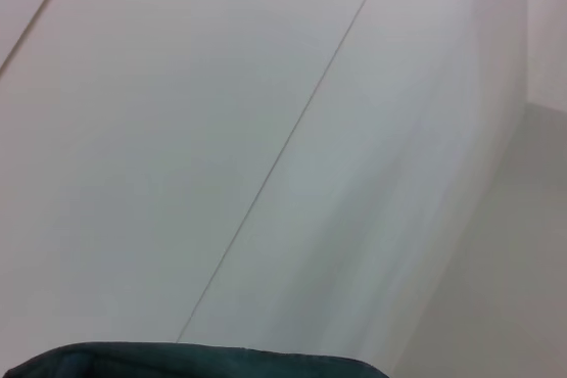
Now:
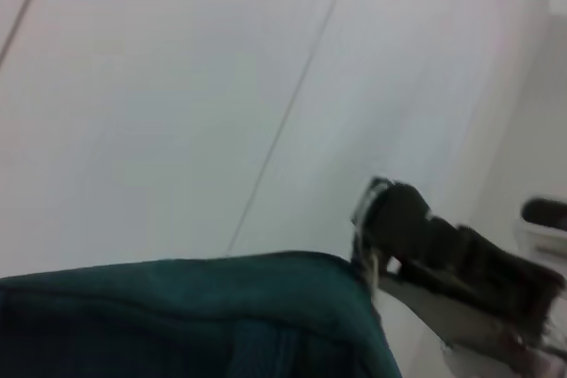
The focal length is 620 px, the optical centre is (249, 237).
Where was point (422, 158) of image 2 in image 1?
[392, 227]
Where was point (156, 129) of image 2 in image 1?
[135, 176]
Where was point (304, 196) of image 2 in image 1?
[275, 254]
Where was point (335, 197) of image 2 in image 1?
[305, 258]
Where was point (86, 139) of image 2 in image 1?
[60, 180]
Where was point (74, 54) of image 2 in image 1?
[59, 94]
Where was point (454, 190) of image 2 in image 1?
[419, 260]
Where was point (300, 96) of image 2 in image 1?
[282, 156]
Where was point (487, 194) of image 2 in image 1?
[450, 266]
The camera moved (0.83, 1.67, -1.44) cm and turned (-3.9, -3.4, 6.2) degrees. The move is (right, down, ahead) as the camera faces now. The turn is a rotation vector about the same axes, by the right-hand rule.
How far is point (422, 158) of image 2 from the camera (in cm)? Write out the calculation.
Same point in image 1: (392, 227)
Lens distortion: small
With the camera's turn undone = (392, 227) rotated by (3.9, 3.4, -6.2) degrees = (428, 167)
Parallax in y = 167 − 158 = 9 px, too small to triangulate
Depth by eye ≈ 121.2 cm
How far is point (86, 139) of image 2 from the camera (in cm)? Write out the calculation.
Same point in image 1: (60, 180)
Lens distortion: small
With the camera's turn undone = (60, 180) rotated by (3.9, 3.4, -6.2) degrees = (91, 157)
Parallax in y = 157 − 139 = 18 px
Pixels from centre = 157 − 237 = -80 px
Depth = (focal length × move down − pixels from centre × move ahead) / parallax = (620 × 1.67 − (-80) × (-1.44)) / 18 = (1035.4 − 115.2) / 18 = 920.2 / 18 = 51.1 cm
